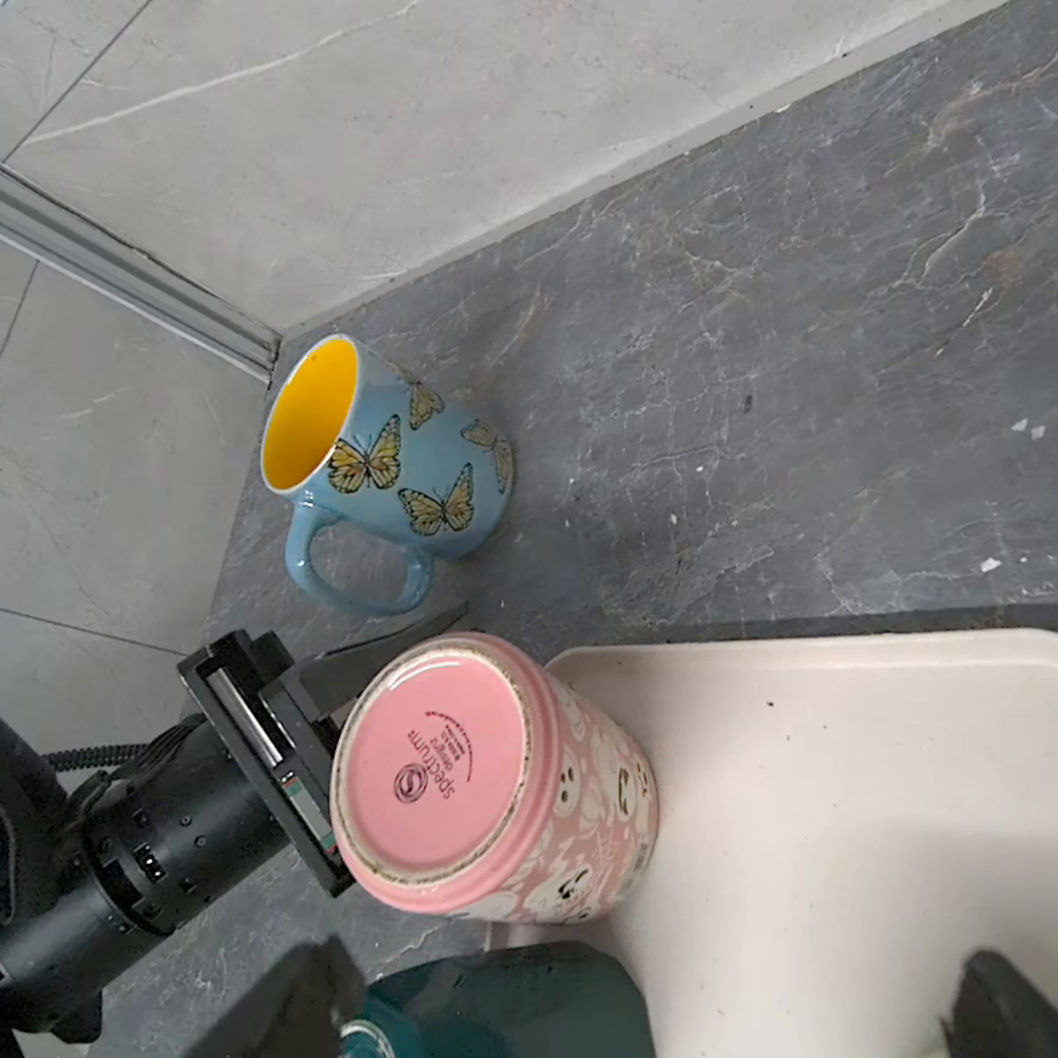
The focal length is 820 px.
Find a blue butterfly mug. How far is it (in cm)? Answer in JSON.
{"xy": [375, 453], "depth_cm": 41.8}
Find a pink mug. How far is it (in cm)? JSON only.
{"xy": [497, 803], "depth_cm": 27.0}
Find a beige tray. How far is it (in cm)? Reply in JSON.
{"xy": [903, 787], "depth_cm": 29.9}
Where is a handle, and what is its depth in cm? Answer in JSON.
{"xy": [311, 520], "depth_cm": 42.4}
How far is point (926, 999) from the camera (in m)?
0.273
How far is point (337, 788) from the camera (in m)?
0.299
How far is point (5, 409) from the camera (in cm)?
65.1
